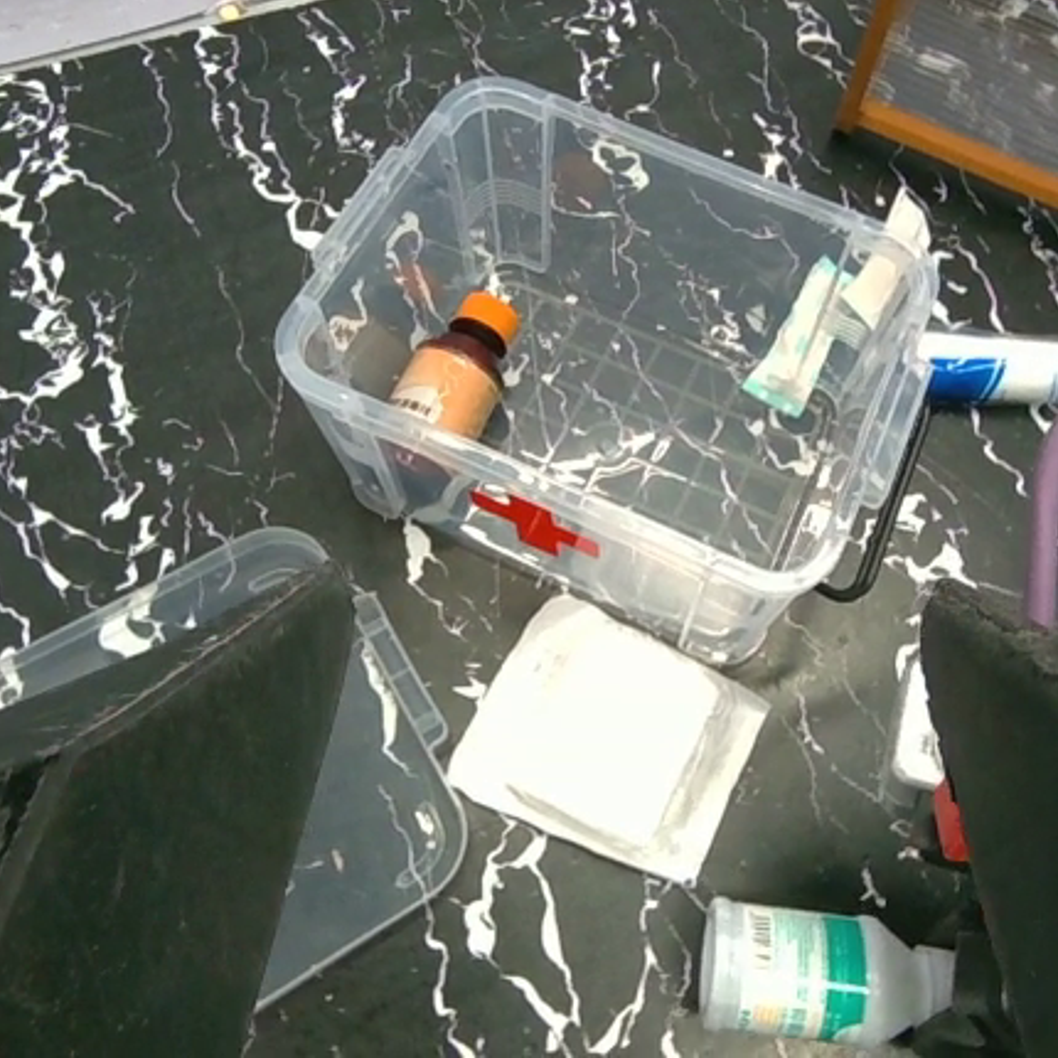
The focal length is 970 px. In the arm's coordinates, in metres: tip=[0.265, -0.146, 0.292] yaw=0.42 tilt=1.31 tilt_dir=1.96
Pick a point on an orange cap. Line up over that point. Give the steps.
Orange cap: at (488, 308)
Spot straight below the gripper: (570, 801)
Gap right in the picture ≈ -0.048 m
Gap up in the picture ≈ 0.219 m
Picture right, in the arm's axes = (cos(yaw), sin(yaw)) = (cos(0.42), sin(0.42)) = (0.913, 0.408)
Picture up, in the arm's axes = (-sin(yaw), cos(yaw)) = (-0.408, 0.913)
Move = gap right · picture right + gap up · picture up = -0.048 · (0.913, 0.408) + 0.219 · (-0.408, 0.913) = (-0.133, 0.180) m
New position = tip + move = (0.265, -0.146) + (-0.133, 0.180) = (0.132, 0.034) m
Distance to move = √((-0.133)² + 0.180²) = 0.224 m
Already lined up (within 0.02 m)? 0.224 ≥ 0.02, so no
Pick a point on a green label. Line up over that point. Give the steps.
Green label: at (842, 933)
Spot straight below the gripper: (570, 801)
Gap right in the picture ≈ 0.100 m
Gap up in the picture ≈ -0.048 m
Picture right, in the arm's axes = (cos(yaw), sin(yaw)) = (cos(0.42), sin(0.42)) = (0.913, 0.408)
Picture up, in the arm's axes = (-sin(yaw), cos(yaw)) = (-0.408, 0.913)
Move = gap right · picture right + gap up · picture up = 0.100 · (0.913, 0.408) + (-0.048) · (-0.408, 0.913) = (0.111, -0.003) m
New position = tip + move = (0.265, -0.146) + (0.111, -0.003) = (0.376, -0.149) m
Distance to move = √(0.111² + (-0.003)²) = 0.111 m
Already lined up (within 0.02 m)? 0.111 ≥ 0.02, so no
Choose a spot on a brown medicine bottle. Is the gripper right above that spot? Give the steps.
Brown medicine bottle: at (449, 382)
Spot straight below the gripper: (570, 801)
Gap right in the picture ≈ -0.062 m
Gap up in the picture ≈ 0.173 m
Picture right, in the arm's axes = (cos(yaw), sin(yaw)) = (cos(0.42), sin(0.42)) = (0.913, 0.408)
Picture up, in the arm's axes = (-sin(yaw), cos(yaw)) = (-0.408, 0.913)
Move = gap right · picture right + gap up · picture up = -0.062 · (0.913, 0.408) + 0.173 · (-0.408, 0.913) = (-0.127, 0.133) m
New position = tip + move = (0.265, -0.146) + (-0.127, 0.133) = (0.138, -0.013) m
Distance to move = √((-0.127)² + 0.133²) = 0.184 m
Lined up (within 0.02 m)? 0.184 ≥ 0.02, so no
